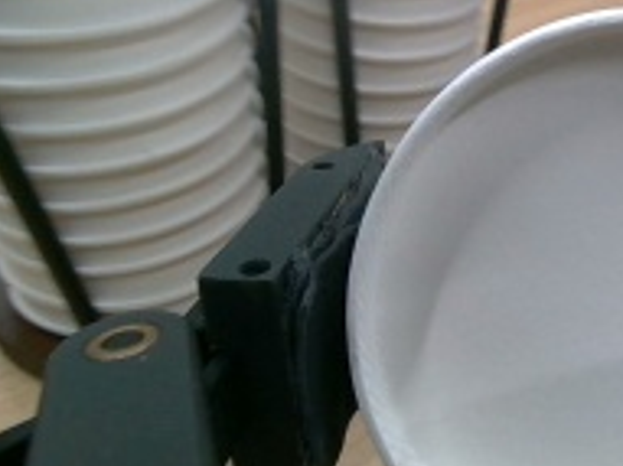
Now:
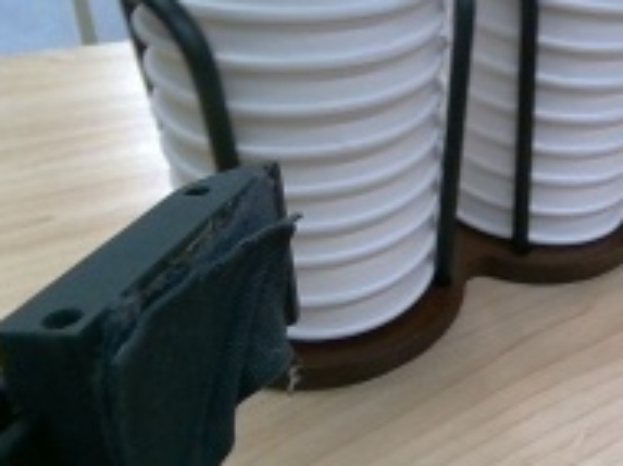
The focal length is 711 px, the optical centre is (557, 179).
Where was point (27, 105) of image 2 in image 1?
out of view
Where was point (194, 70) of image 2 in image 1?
out of view
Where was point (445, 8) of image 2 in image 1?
out of view
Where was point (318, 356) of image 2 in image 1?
hidden
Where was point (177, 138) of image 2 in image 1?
out of view
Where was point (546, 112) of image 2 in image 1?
[369, 86]
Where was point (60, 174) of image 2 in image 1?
out of view
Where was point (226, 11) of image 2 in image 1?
out of view
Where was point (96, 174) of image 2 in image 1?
out of view
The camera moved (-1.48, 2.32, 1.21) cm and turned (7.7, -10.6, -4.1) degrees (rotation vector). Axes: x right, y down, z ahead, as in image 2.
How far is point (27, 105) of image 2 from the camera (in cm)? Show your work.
Match in image 1: out of view, so can't triangulate
Depth by eye ≈ 36.4 cm
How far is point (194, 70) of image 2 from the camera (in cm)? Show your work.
Match in image 1: out of view, so can't triangulate
Depth by eye ≈ 16.7 cm
